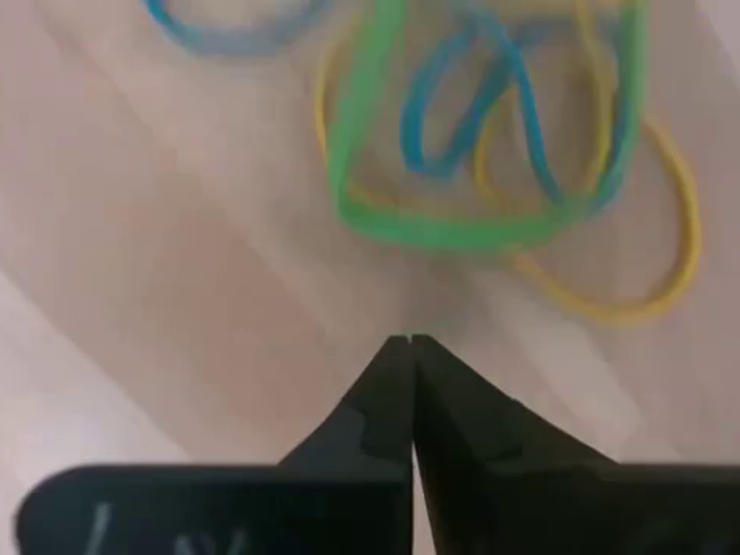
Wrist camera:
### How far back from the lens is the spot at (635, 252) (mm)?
Approximately 105 mm.

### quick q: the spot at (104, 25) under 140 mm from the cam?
Yes

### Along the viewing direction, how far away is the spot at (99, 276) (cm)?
Maybe 10.7 cm.

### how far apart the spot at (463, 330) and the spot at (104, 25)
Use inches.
It's about 3.7 in.

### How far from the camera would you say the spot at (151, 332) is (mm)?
Looks like 111 mm.

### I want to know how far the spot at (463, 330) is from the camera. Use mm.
About 111 mm.

